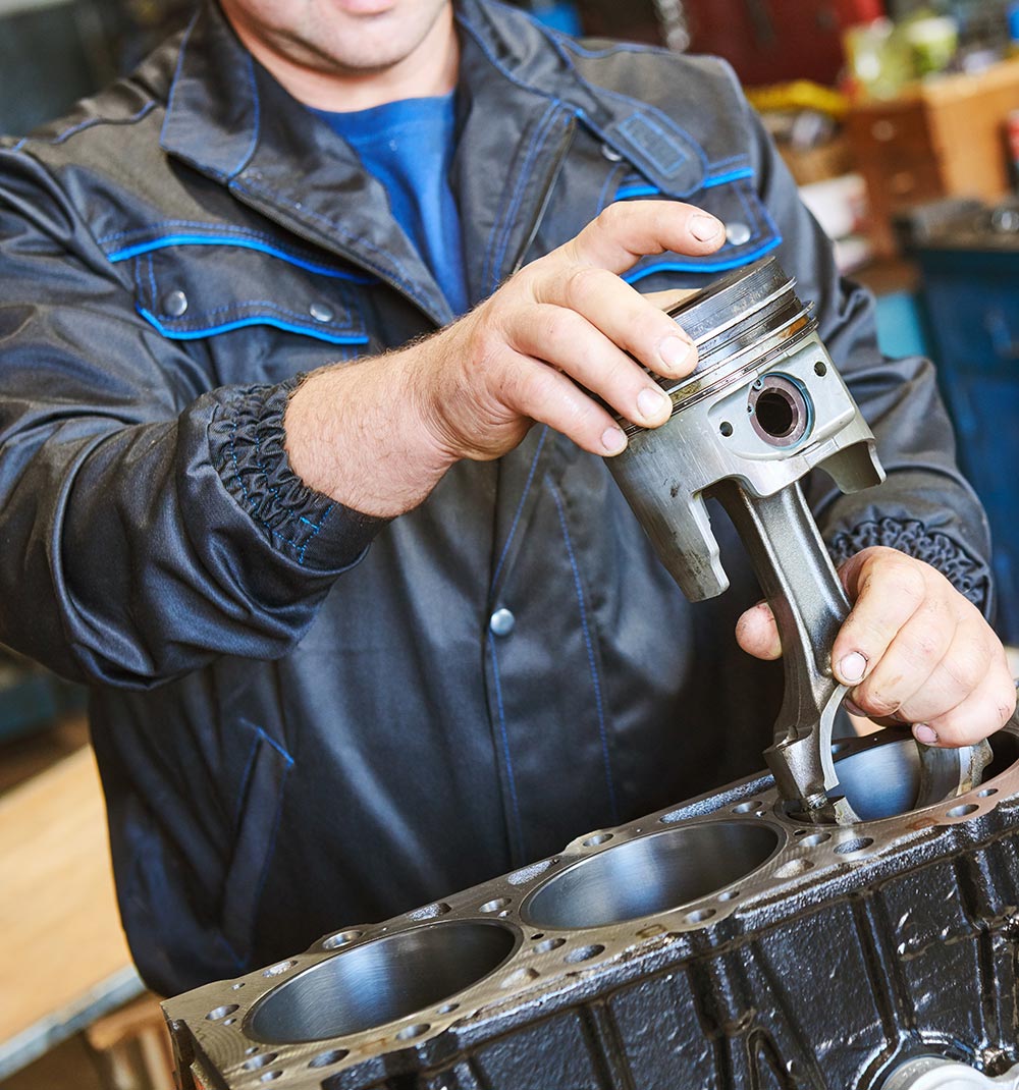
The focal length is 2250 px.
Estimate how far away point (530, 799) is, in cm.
113.1
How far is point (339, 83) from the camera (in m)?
1.175
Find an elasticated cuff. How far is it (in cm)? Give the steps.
Pixel: (281, 486)
Endpoints: (224, 403), (342, 566)
Size in the image = √((342 − 224)² + (566 − 403)²) = 201 px
True size ≈ 8.2 cm
Depth = focal length × true size ÷ size in the image = 2250 × 8.2 ÷ 201 = 91.8 cm
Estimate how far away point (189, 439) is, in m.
0.913
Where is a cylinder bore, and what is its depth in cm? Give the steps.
Pixel: (380, 981)
Endpoints: (248, 1029), (516, 935)
Size in the image = √((516 − 248)² + (1029 − 935)²) = 284 px
True size ≈ 10.7 cm
Depth = focal length × true size ÷ size in the image = 2250 × 10.7 ÷ 284 = 84.8 cm
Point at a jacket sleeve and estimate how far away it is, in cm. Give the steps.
Pixel: (888, 407)
Endpoints: (748, 107), (987, 612)
Size in the image = √((987 − 748)² + (612 − 107)²) = 559 px
True size ≈ 28.0 cm
Depth = focal length × true size ÷ size in the image = 2250 × 28.0 ÷ 559 = 112.7 cm
